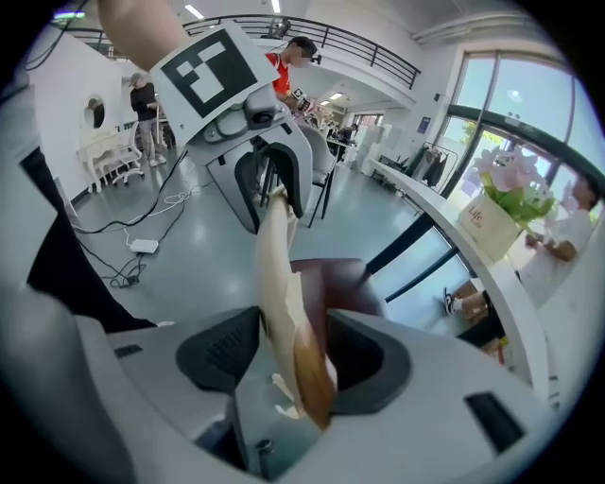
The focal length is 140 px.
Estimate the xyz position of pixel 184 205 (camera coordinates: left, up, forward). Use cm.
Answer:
(109.7, 35.1, 118.0)

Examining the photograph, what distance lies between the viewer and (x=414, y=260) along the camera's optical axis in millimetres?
1410

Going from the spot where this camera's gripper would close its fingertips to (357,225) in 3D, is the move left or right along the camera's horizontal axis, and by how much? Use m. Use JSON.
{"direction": "right", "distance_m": 0.747}

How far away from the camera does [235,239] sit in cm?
105.2

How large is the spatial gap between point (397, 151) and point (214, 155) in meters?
4.671

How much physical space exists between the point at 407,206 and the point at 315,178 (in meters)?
3.203

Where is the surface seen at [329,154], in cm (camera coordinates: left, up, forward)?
(-22.9, 58.8, 86.8)

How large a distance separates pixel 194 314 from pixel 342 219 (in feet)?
5.309

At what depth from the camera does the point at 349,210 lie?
72.86 inches

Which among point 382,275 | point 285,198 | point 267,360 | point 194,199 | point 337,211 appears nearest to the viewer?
point 285,198

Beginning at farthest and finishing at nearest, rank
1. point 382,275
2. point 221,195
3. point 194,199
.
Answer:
1. point 221,195
2. point 194,199
3. point 382,275

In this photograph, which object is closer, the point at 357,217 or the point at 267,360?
the point at 267,360

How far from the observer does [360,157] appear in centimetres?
407.2

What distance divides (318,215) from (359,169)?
379.7 cm

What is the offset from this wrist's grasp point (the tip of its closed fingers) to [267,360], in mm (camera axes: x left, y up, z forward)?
(127, -509, 438)

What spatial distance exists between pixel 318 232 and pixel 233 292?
901 millimetres

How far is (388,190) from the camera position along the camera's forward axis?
11.281 feet

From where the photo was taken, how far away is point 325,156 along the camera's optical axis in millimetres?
869

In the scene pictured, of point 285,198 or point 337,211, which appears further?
point 337,211

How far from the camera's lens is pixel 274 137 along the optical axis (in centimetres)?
12.1

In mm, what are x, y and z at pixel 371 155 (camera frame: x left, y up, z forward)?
(-2344, 2664, 3741)

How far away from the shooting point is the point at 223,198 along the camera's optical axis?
1396mm

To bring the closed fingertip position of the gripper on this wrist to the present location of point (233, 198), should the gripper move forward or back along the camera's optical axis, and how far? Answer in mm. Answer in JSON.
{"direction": "forward", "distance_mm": 25}

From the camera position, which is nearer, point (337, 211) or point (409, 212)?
point (337, 211)

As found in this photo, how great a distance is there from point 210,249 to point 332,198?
1.697 m

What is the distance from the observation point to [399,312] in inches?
34.08

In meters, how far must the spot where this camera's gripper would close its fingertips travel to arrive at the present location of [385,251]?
0.506
